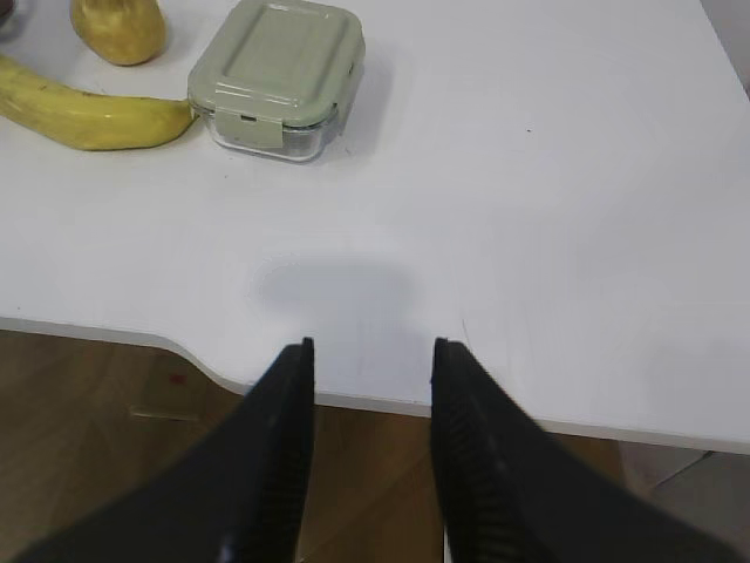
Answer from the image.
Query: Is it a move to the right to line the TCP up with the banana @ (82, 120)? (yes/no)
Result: no
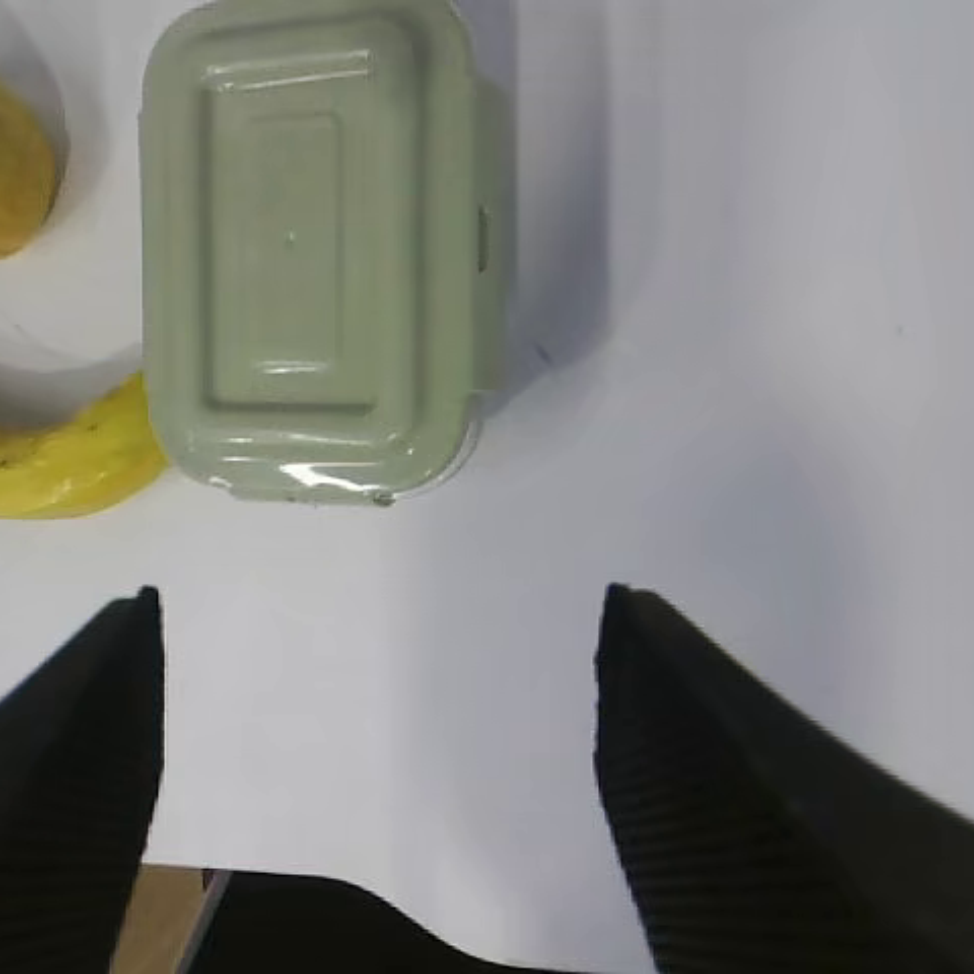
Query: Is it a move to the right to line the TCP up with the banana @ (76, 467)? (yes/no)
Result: no
